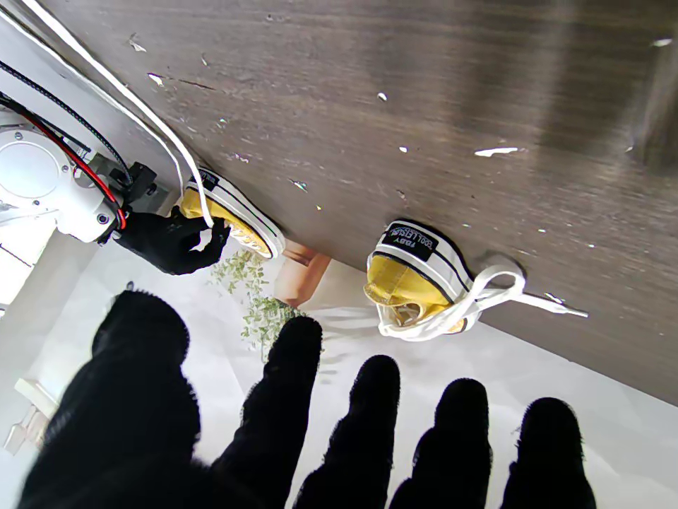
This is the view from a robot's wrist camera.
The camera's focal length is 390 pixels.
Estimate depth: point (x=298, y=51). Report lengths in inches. 6.9 inches.
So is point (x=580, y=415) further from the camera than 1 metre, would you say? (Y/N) N.
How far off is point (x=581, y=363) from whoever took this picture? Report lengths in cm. 49.0 centimetres.
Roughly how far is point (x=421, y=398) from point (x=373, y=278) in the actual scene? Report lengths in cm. 33.1 centimetres.
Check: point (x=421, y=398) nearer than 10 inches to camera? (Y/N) N.
